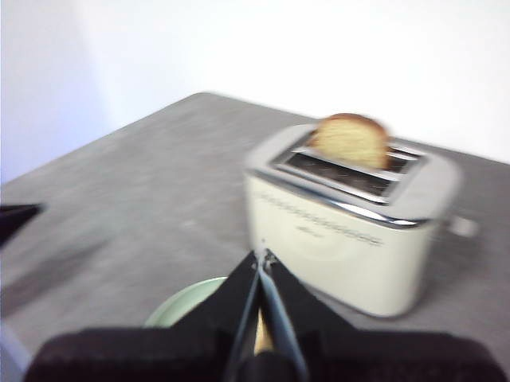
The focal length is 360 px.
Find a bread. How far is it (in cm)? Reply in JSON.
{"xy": [353, 138], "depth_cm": 45.4}
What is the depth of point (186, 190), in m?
0.73
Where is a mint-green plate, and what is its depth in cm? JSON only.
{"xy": [186, 298], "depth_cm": 49.8}
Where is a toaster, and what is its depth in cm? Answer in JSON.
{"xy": [349, 227], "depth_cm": 39.5}
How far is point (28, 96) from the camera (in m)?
1.21
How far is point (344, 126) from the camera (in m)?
0.46
